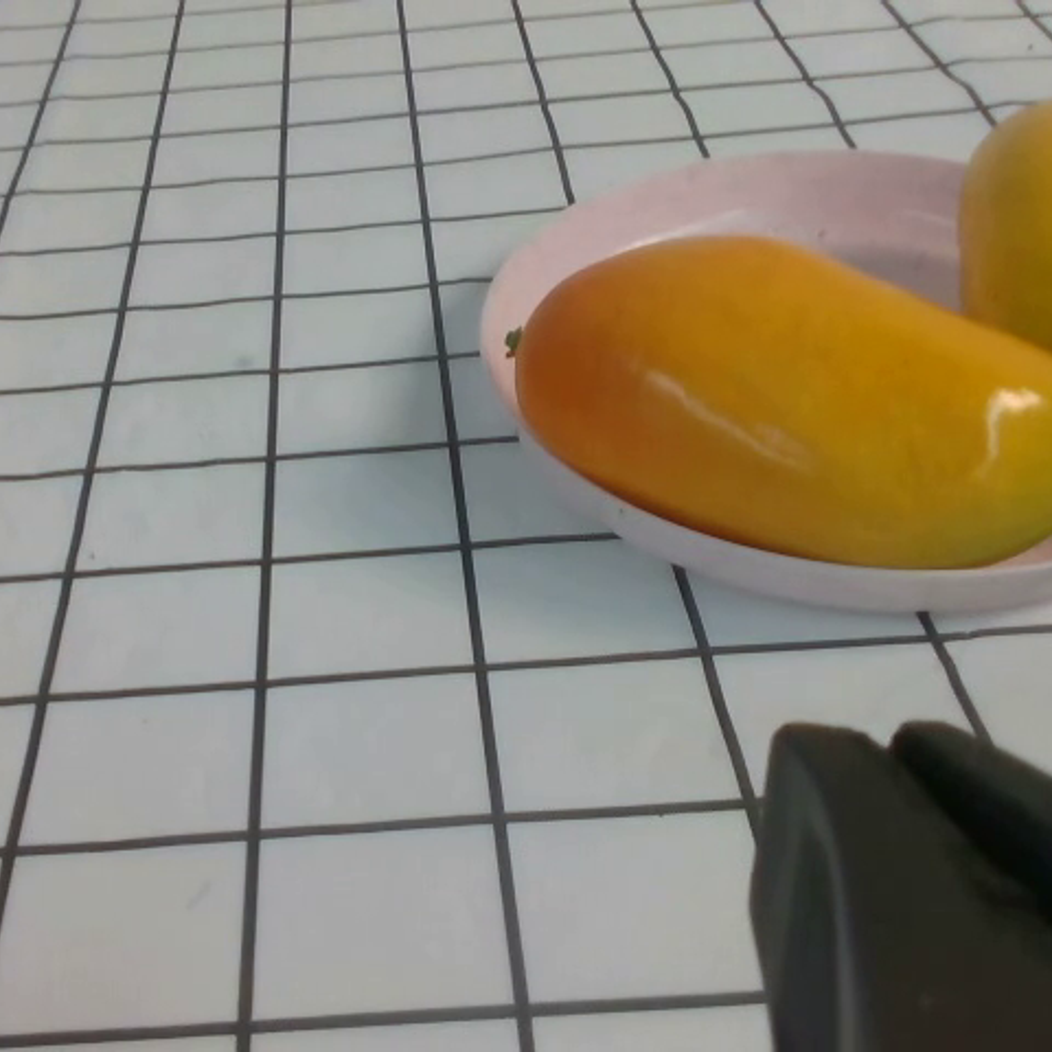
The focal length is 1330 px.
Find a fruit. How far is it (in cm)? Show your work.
Position in the image: (750, 389)
Opposite edges: (755, 544), (839, 263)
Apparent size = sqrt((839 - 755)^2 + (544 - 263)^2) = 293 px
Actual size: about 6.5 cm
Depth = focal length * actual size / apparent size = 1330 * 6.5 / 293 = 29.5 cm
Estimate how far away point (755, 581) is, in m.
0.280
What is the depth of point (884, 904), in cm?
8.2
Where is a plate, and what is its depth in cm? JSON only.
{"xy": [873, 209], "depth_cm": 38.2}
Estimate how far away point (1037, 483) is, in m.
0.260
